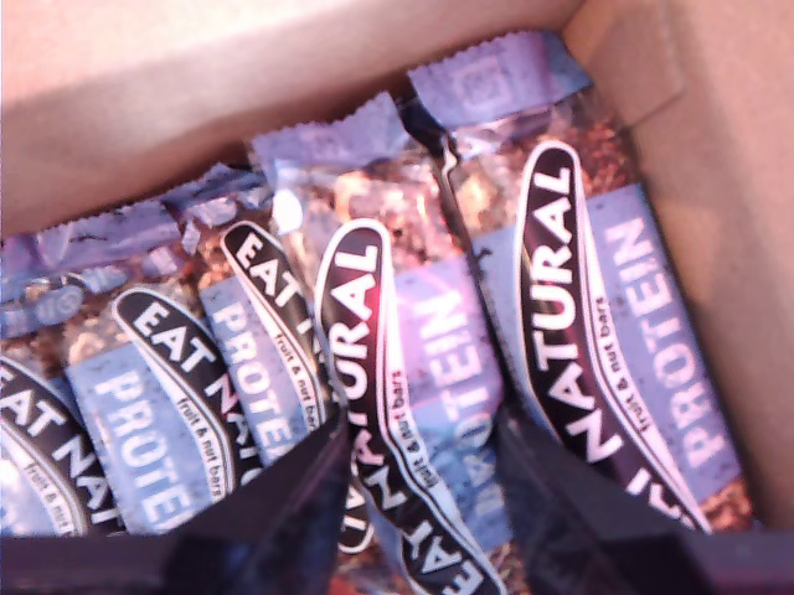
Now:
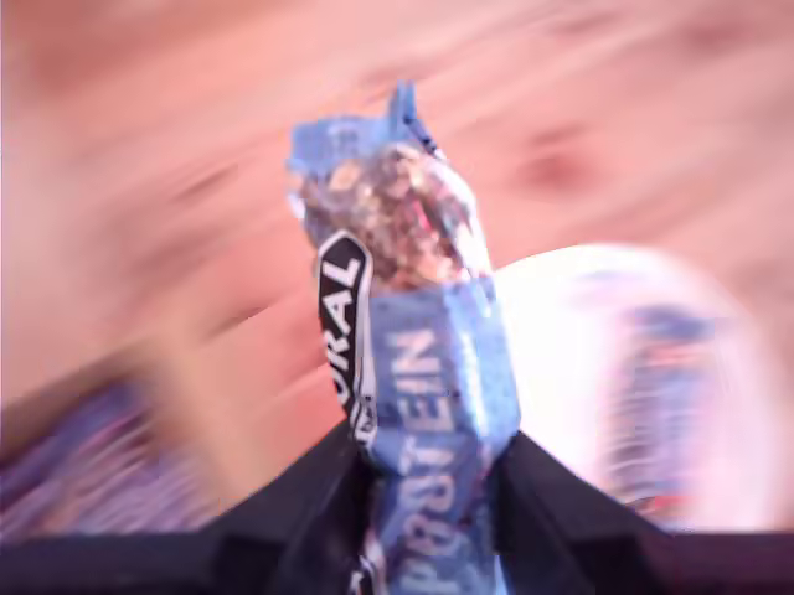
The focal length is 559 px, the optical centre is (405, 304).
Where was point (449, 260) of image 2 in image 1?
moved
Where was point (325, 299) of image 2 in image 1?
moved
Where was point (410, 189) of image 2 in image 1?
moved
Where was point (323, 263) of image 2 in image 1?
moved
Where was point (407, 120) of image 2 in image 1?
moved
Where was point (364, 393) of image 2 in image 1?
moved
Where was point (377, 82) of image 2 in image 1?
out of view
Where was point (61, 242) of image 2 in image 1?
out of view
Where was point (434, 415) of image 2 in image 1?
moved
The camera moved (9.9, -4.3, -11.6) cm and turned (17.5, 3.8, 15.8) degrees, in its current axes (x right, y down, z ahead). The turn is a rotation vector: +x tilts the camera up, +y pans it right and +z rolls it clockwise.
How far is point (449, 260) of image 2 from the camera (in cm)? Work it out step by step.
In image 1: it moved, so can't triangulate
Depth: about 9.7 cm
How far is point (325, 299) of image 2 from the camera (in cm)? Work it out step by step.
In image 1: it moved, so can't triangulate
Depth: about 10.8 cm
